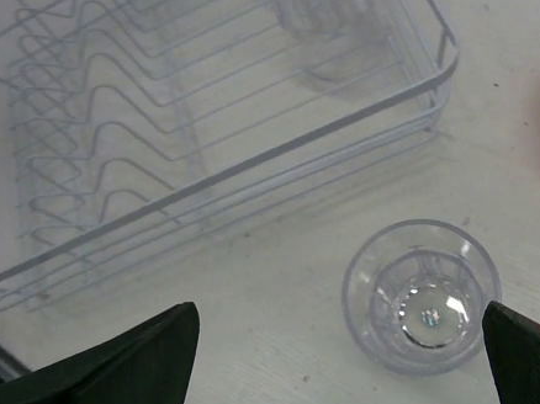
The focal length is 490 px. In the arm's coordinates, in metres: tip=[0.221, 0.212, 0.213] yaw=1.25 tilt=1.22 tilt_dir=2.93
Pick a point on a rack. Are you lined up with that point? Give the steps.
Rack: at (130, 111)
Spot straight below the gripper: (419, 358)
Error right in the picture ~ -0.264 m
Error up in the picture ~ 0.235 m
Picture right, in the arm's axes = (cos(yaw), sin(yaw)) = (cos(1.25), sin(1.25)) = (0.315, 0.949)
Picture up, in the arm's axes = (-sin(yaw), cos(yaw)) = (-0.949, 0.315)
Move = error right * picture right + error up * picture up = -0.264 * (0.315, 0.949) + 0.235 * (-0.949, 0.315) = (-0.306, -0.177) m
Target = tip + move = (0.221, 0.212) + (-0.306, -0.177) = (-0.085, 0.035) m
Length of the move = sqrt((-0.306)**2 + (-0.177)**2) = 0.354 m
Lined up (within 0.02 m)? 0.354 >= 0.02, so no
